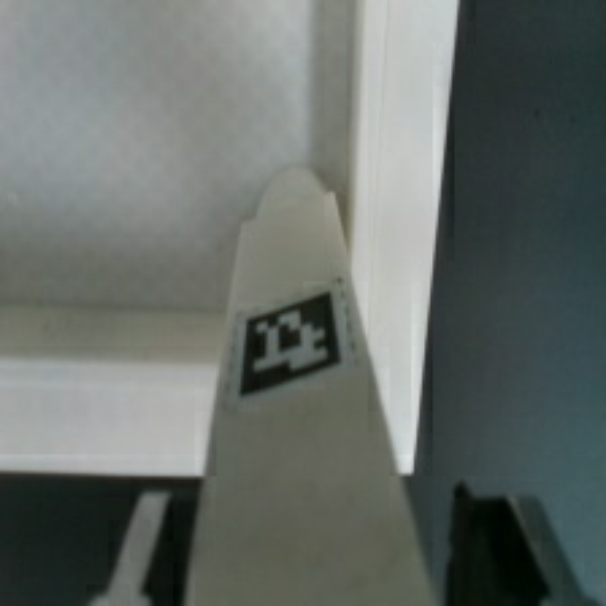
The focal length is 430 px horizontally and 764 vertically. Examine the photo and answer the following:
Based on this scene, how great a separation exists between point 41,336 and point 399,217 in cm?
13.7

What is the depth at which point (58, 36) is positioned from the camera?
0.151 m

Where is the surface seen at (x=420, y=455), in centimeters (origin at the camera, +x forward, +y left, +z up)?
(19.7, -5.2, -4.1)

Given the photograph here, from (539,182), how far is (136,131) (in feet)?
0.509

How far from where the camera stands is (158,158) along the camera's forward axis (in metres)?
0.162

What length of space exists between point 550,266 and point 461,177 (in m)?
0.045

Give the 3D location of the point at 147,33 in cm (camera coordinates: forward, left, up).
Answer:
(15.2, 5.7, 5.3)

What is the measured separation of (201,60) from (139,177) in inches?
1.38

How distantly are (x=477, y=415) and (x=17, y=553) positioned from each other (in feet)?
0.720

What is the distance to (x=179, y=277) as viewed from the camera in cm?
17.2

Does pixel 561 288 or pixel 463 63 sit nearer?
pixel 463 63

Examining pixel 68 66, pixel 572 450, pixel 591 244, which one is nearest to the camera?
pixel 68 66

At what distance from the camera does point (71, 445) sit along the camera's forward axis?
159 mm

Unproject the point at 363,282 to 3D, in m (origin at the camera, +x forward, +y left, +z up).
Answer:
(0.149, -0.020, 0.003)

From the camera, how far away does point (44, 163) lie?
161 mm

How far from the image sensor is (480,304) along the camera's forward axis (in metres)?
0.180

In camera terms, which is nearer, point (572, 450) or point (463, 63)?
point (463, 63)

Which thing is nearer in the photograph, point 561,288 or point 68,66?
point 68,66

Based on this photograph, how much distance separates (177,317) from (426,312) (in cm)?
9.6

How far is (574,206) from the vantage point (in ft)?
0.561

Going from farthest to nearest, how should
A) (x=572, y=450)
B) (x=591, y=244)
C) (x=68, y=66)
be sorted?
(x=572, y=450) > (x=591, y=244) > (x=68, y=66)

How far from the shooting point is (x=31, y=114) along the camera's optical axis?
157 mm

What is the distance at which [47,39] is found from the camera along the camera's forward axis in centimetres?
15.1
